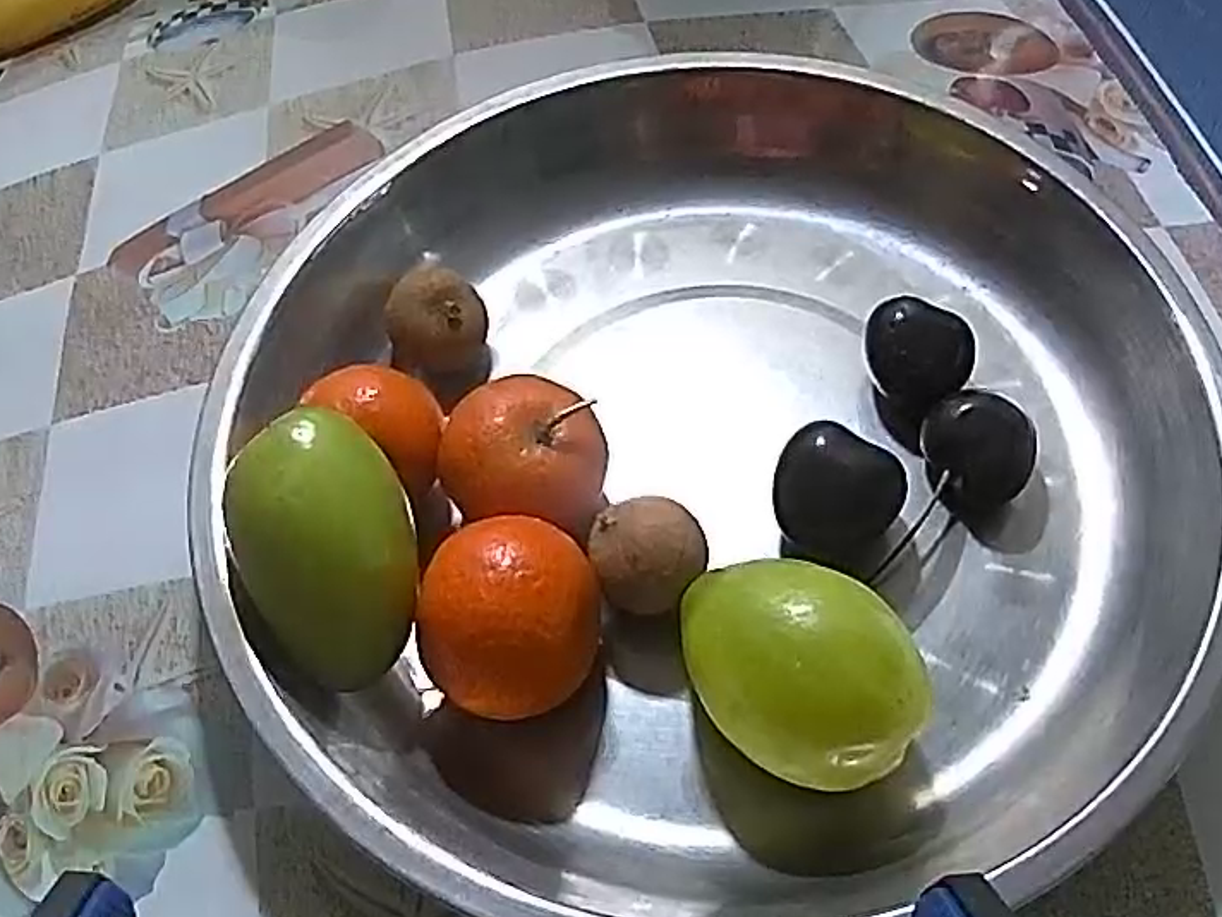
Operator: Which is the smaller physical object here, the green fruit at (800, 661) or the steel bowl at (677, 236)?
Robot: The green fruit
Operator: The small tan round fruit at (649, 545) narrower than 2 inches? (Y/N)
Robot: Y
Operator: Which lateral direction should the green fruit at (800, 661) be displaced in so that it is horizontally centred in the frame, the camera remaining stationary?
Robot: Left
